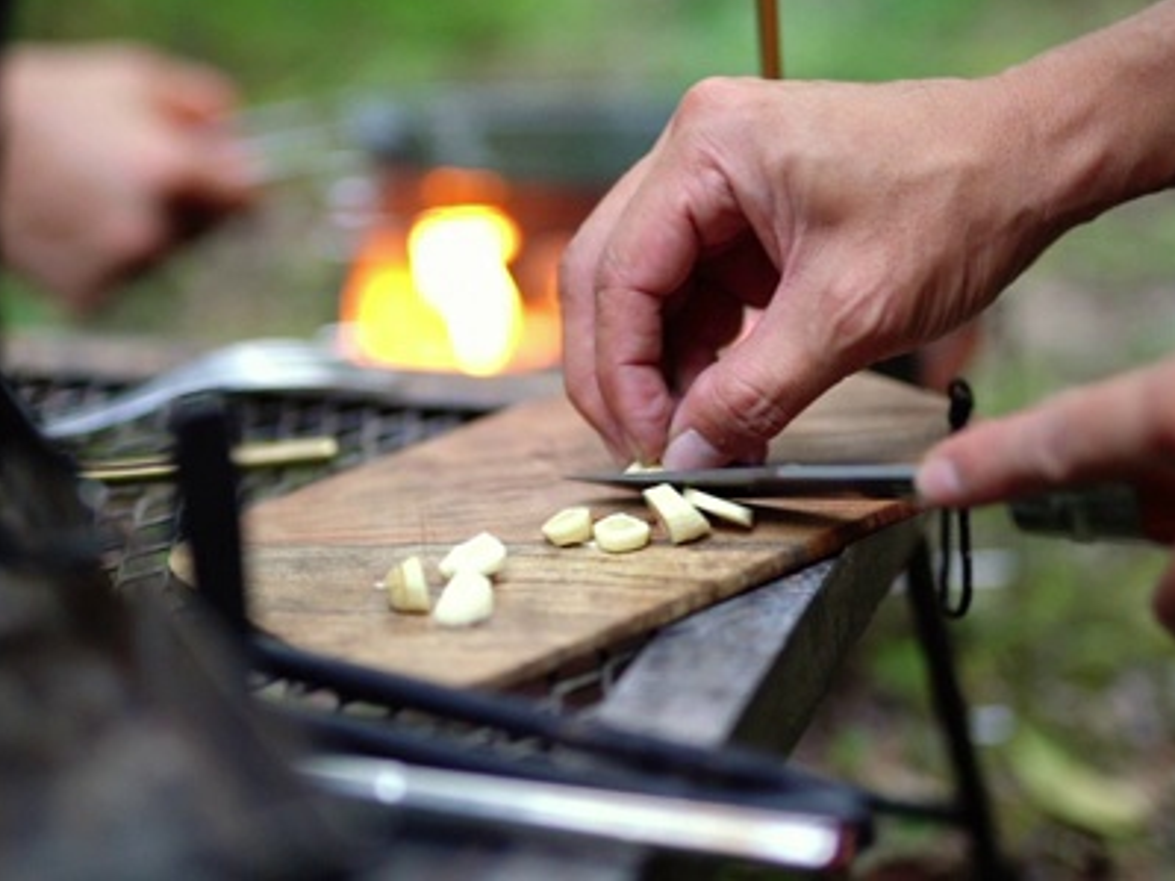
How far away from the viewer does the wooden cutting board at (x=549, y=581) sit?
81.2 cm
